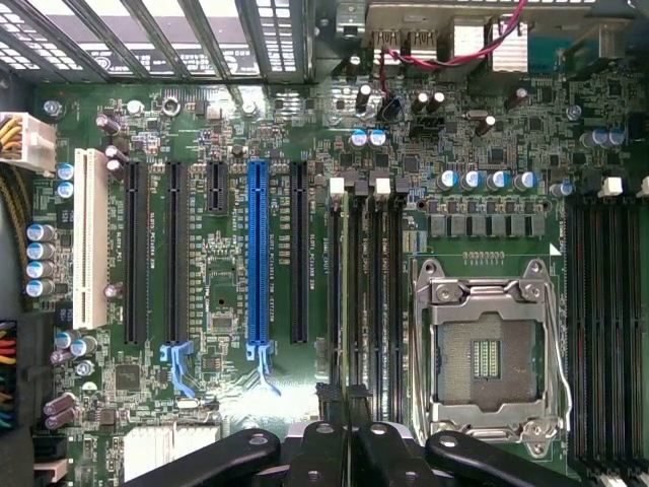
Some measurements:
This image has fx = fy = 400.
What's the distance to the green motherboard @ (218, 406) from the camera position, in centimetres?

About 20.2 centimetres

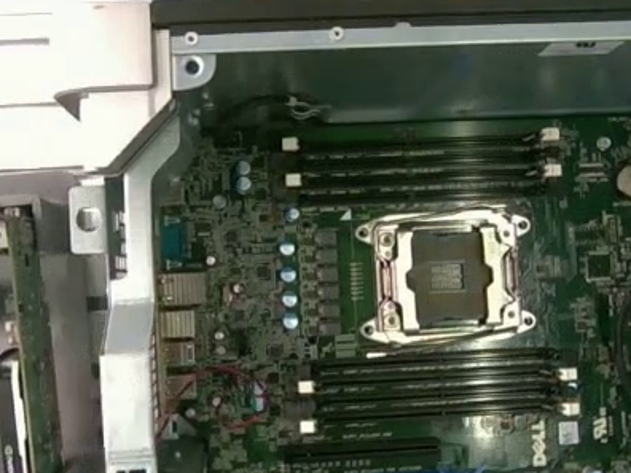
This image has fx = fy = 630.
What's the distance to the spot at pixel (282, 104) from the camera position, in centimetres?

About 31.2 centimetres

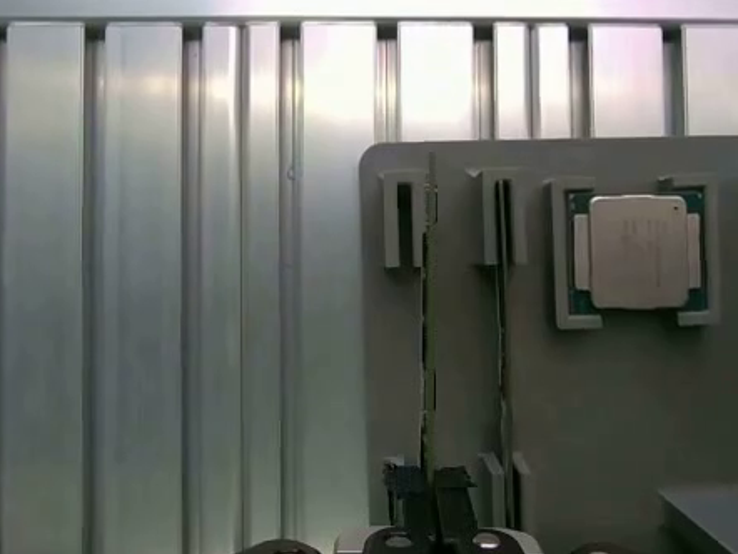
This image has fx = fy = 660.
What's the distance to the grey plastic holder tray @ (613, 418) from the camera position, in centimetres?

About 25.8 centimetres

